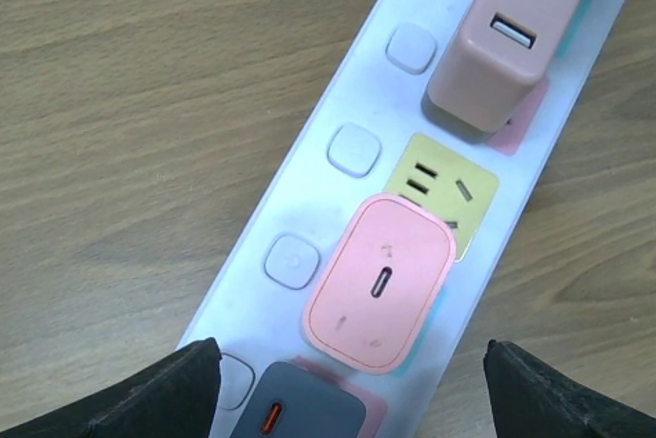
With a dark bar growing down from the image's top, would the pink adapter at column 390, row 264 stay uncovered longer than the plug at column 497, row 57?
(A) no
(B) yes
(B) yes
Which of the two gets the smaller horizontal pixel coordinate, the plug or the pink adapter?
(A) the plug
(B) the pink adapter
(B) the pink adapter
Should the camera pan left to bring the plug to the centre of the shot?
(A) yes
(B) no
(B) no
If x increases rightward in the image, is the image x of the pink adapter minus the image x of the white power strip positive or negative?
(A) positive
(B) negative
(A) positive
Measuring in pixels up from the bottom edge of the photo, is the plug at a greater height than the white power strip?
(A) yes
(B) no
(A) yes
